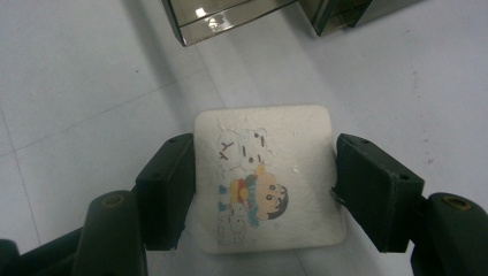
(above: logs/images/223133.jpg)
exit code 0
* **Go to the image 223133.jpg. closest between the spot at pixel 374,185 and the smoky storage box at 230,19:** spot at pixel 374,185
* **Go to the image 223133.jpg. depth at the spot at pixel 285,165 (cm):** 8.9
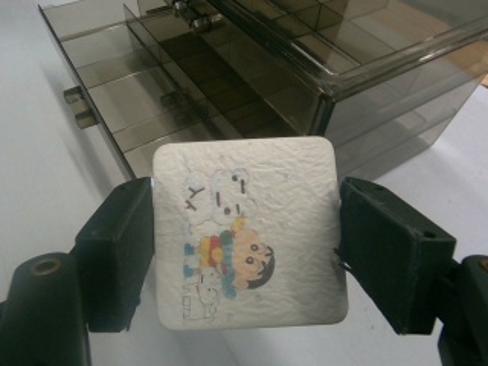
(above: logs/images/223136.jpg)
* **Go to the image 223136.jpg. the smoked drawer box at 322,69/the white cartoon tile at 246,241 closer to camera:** white cartoon tile
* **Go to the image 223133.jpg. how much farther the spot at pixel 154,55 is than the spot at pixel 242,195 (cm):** 3.3
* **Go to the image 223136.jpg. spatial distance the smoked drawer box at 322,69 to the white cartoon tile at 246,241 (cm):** 8.3
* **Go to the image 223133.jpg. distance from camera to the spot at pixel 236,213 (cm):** 8.5
